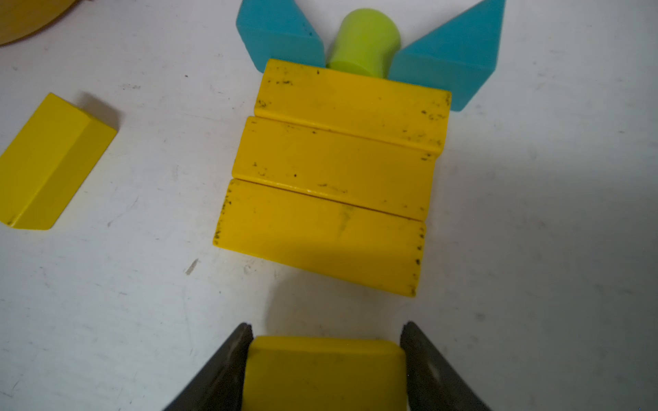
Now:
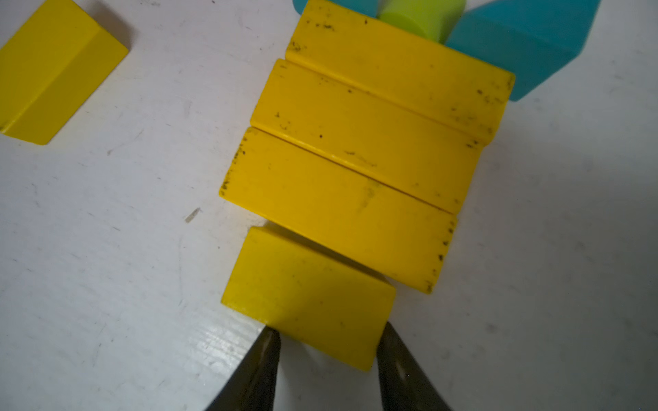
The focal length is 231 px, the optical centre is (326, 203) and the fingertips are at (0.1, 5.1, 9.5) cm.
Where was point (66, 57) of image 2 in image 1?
[63, 149]
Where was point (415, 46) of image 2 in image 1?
[363, 84]
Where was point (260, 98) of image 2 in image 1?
[237, 152]
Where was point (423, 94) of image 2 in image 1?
[376, 123]
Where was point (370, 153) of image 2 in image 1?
[340, 182]
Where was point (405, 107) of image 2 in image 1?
[363, 136]
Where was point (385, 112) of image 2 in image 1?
[347, 144]
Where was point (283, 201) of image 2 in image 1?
[271, 239]
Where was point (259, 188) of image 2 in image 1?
[248, 232]
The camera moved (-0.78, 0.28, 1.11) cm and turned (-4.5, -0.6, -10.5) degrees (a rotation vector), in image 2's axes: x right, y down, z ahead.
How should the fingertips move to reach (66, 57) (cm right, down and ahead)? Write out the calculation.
In image 1: (63, 149)
Lens distortion: small, but non-square pixels can throw off triangulation
Depth ≈ 10.0 cm
Right of the camera ≈ -11.3 cm
Down from the camera ≈ -5.9 cm
From the fingertips = (right, down, depth) - fingertips = (-11.3, -5.9, 10.0) - (0.1, 5.1, 9.5) = (-11.4, -11.0, 0.5) cm
Between the fingers? no
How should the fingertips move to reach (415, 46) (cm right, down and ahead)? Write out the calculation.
In image 1: (363, 84)
Lens distortion: small, but non-square pixels can throw off triangulation
Depth ≈ 9.4 cm
Right of the camera ≈ 3.6 cm
Down from the camera ≈ -6.0 cm
From the fingertips = (right, down, depth) - fingertips = (3.6, -6.0, 9.4) - (0.1, 5.1, 9.5) = (3.5, -11.1, -0.1) cm
Between the fingers? no
